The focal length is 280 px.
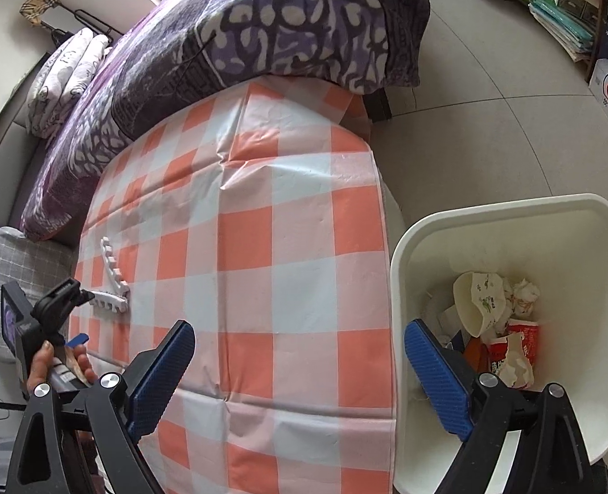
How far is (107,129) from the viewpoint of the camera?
44.6 centimetres

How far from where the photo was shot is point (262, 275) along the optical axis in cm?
23.2

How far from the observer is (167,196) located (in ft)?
1.04

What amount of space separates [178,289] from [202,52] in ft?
1.18

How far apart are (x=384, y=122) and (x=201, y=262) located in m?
0.47

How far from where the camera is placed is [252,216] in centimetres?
25.2

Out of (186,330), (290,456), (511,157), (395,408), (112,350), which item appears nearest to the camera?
(186,330)

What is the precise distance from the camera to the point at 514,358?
0.839ft

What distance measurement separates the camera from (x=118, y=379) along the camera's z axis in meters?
0.07

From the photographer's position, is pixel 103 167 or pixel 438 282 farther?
pixel 103 167

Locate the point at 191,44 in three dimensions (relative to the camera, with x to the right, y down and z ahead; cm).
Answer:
(-18.0, -32.7, 32.6)

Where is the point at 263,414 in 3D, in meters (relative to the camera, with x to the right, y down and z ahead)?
(-0.034, 0.139, 0.197)

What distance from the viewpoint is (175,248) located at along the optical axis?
293 mm

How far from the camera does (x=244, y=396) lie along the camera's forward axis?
0.687 feet

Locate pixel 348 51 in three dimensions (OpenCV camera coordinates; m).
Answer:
(0.061, -0.266, 0.302)

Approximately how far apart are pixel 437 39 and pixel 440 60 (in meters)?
0.12

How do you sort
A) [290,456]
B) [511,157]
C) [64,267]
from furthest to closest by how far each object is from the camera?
[64,267] > [511,157] > [290,456]

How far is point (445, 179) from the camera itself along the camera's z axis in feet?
1.45

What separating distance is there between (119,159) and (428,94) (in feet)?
2.25

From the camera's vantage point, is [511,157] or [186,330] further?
[511,157]

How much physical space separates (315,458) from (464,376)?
0.16 metres

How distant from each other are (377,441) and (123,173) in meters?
0.54

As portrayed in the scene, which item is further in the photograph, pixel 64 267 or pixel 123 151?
pixel 64 267
